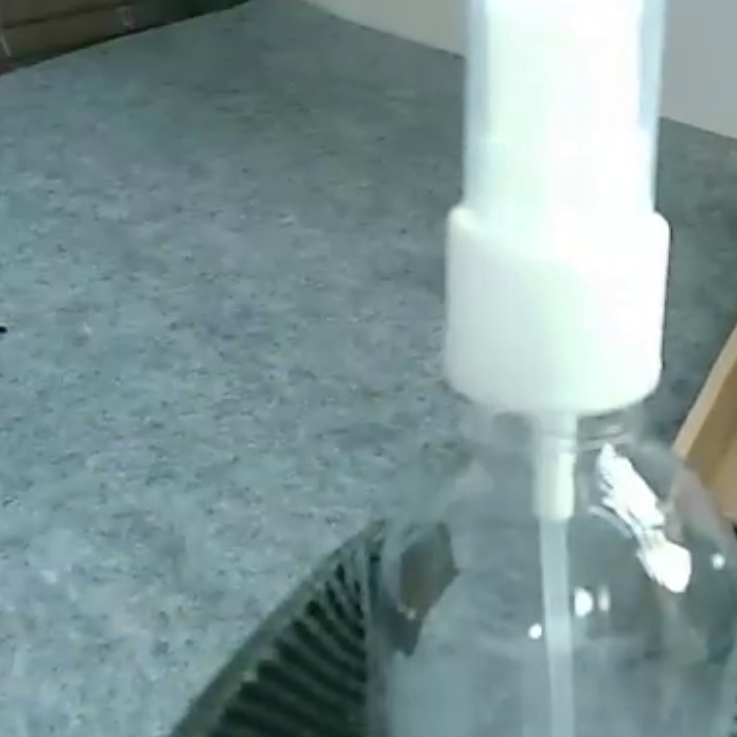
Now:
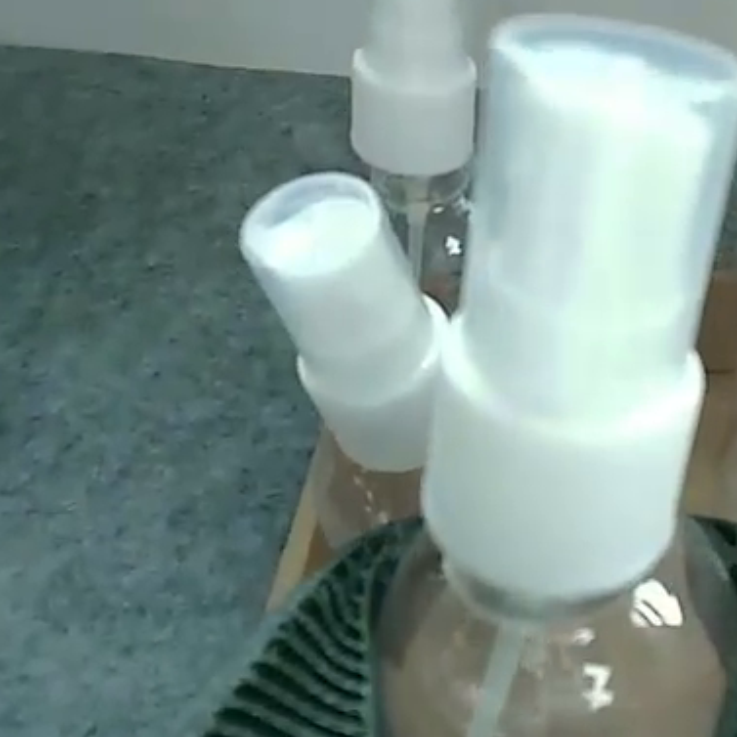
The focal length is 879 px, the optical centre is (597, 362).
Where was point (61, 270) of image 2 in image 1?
hidden
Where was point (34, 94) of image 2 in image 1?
hidden
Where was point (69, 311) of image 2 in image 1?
hidden
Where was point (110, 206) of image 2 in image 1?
hidden
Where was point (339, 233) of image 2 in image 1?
out of view
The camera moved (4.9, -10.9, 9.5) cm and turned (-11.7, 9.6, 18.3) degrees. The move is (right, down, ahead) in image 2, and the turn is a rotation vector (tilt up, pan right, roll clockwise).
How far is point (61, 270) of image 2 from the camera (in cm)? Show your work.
In image 1: hidden, so can't triangulate
Depth by eye ≈ 31.8 cm
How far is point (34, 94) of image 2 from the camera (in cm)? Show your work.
In image 1: hidden, so can't triangulate
Depth by eye ≈ 39.1 cm
